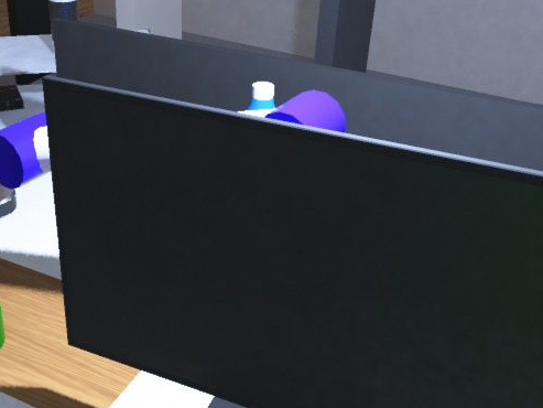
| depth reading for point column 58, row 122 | 27.5 inches |
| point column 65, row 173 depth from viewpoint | 28.6 inches |
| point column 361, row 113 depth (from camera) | 48.0 inches |
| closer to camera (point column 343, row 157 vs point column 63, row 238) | Point column 343, row 157 |
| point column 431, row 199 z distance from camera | 23.6 inches |
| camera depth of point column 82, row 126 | 27.2 inches |
